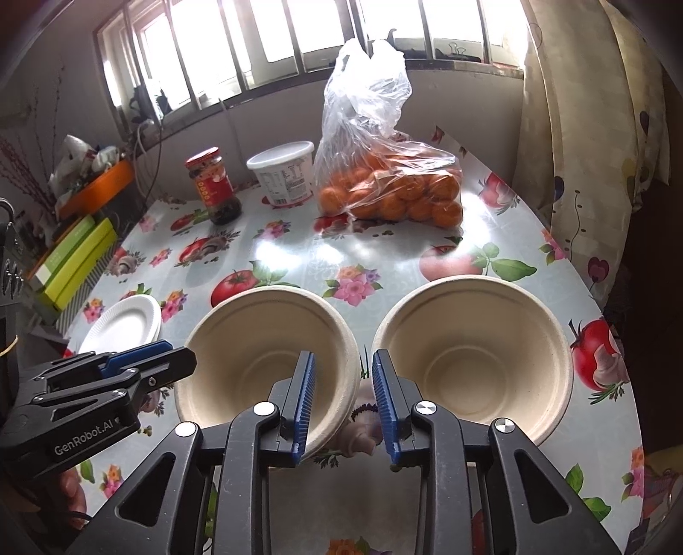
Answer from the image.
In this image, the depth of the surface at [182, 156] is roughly 54.3 centimetres.
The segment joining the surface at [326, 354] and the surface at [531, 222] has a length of 27.7 centimetres.
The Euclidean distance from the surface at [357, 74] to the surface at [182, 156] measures 57.3 centimetres.
